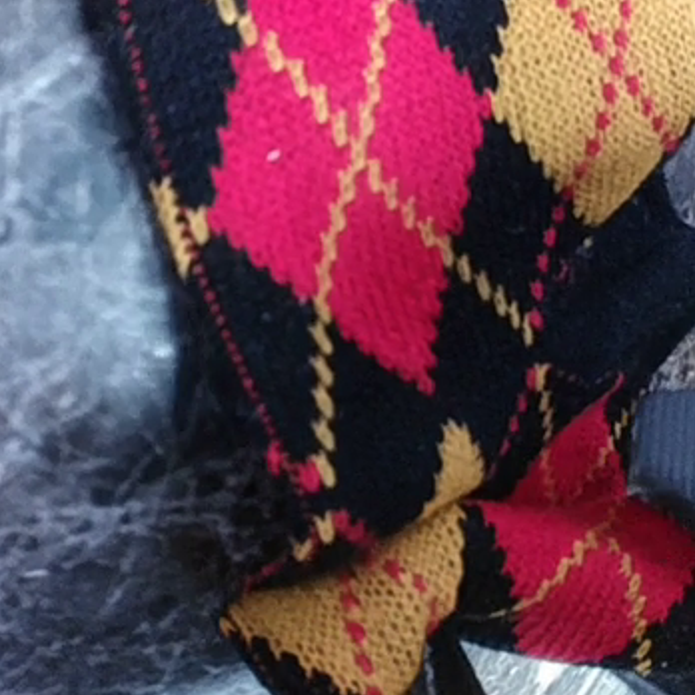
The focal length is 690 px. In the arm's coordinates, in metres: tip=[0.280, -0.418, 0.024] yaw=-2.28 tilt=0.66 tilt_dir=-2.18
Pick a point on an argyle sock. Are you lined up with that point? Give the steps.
Argyle sock: at (404, 30)
Where the gripper would land if lowered straight down: (344, 605)
Gap right in the image ≈ 0.005 m
Gap up in the image ≈ 0.082 m
Image right, in the arm's axes = (cos(yaw), sin(yaw)) = (cos(-2.28), sin(-2.28)) = (-0.651, -0.759)
Image up, in the arm's axes = (-sin(yaw), cos(yaw)) = (0.759, -0.651)
Move = gap right × image right + gap up × image up = 0.005 × (-0.651, -0.759) + 0.082 × (0.759, -0.651) = (0.059, -0.057) m
Goal = tip + move = (0.280, -0.418) + (0.059, -0.057) = (0.339, -0.475) m
Distance to move = √(0.059² + (-0.057)²) = 0.082 m
Lined up (within 0.02 m)? 0.082 ≥ 0.02, so no
